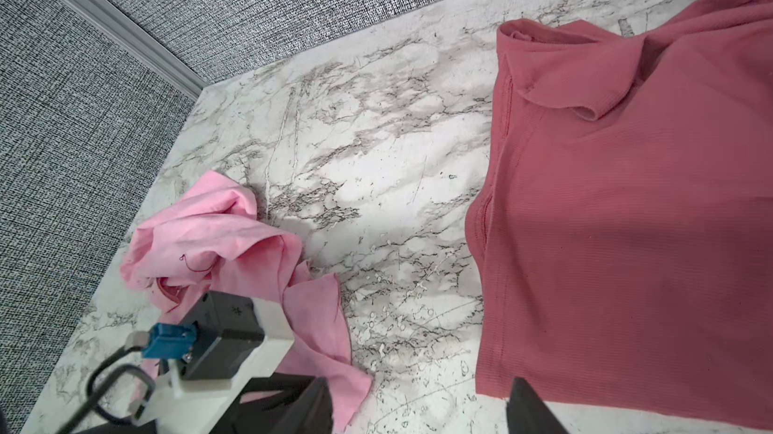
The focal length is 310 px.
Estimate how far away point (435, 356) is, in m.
0.26
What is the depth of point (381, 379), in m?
0.27
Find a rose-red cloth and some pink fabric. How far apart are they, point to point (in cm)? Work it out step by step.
Rose-red cloth: pixel (685, 168), depth ~ 15.9 cm
Pink fabric: pixel (201, 246), depth ~ 34.4 cm
Offset across the image ~ 37.8 cm
Depth offset = 34.4 - 15.9 = 18.5 cm
Straight-line distance = sqrt(offset across the image**2 + depth offset**2) = sqrt(37.8**2 + 18.5**2) = 42.1 cm
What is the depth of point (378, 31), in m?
0.49
